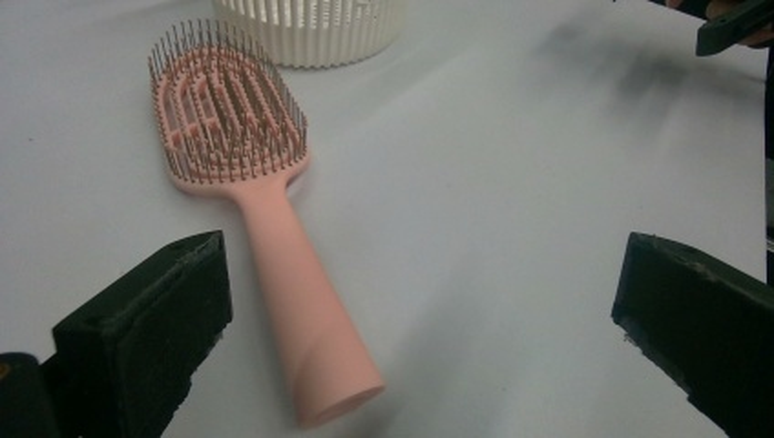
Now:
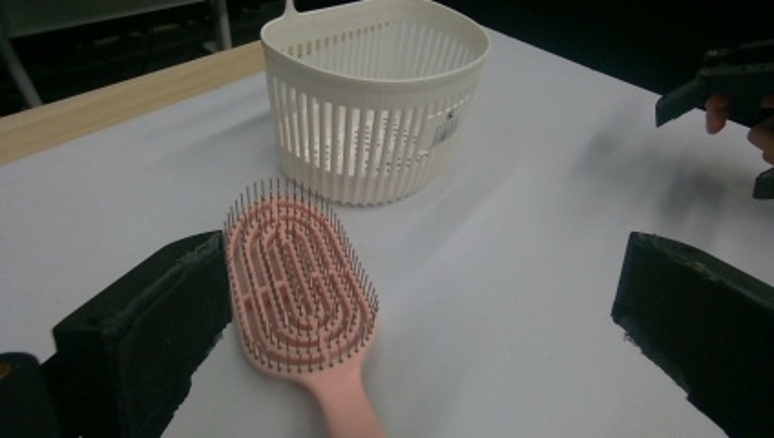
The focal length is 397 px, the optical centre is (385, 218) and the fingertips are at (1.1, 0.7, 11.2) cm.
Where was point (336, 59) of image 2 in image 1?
out of view
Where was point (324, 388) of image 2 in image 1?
[246, 194]
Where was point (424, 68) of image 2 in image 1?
out of view
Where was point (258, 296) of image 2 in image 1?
[186, 131]
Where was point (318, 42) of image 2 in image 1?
out of view
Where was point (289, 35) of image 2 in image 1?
out of view
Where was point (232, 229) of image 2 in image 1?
[161, 73]
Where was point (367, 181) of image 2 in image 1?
[306, 36]
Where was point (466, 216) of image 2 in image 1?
[414, 82]
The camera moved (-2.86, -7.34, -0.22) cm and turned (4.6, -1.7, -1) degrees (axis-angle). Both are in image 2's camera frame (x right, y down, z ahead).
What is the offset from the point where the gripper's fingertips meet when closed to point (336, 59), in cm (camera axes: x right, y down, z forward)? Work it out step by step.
In image 1: out of view, so can't triangulate
Depth ≈ 30.4 cm
Right of the camera = (x - centre x) * depth / focal length = (336 - 385) * 30.4 / 397 = -3.8 cm
Down from the camera = (y - centre y) * depth / focal length = (59 - 218) * 30.4 / 397 = -12.2 cm
Offset = (right, down, depth) - fingertips = (-3.8, -12.2, 30.4) - (1.1, 0.7, 11.2) = (-4.9, -12.9, 19.2) cm
If I closed now, would that point be between the fingertips? no
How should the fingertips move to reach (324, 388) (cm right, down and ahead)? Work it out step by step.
In image 1: (246, 194)
Lens distortion: small
Corrected for the turn = (246, 194) rotated by (-4.6, 1.7, 1) degrees = (259, 224)
Disparity in y = 224 - 388 = -164 px
Pixels from centre = 224 - 218 = 6 px
Depth = (focal length * move down - pixels from centre * move ahead) / disparity = (397 * (-7.34) - 6 * (-0.22)) / (-164) = (-2913.98 - (-1.32)) / (-164) = -2912.66 / (-164) = 17.8 cm
Right of the camera = (x - centre x) * depth / focal length = (324 - 385) * 17.8 / 397 = -2.7 cm
Down from the camera = (y - centre y) * depth / focal length = (388 - 218) * 17.8 / 397 = 7.6 cm
Offset = (right, down, depth) - fingertips = (-2.7, 7.6, 17.8) - (1.1, 0.7, 11.2) = (-3.8, 6.9, 6.6) cm
If I closed now, would that point be between the fingertips? no
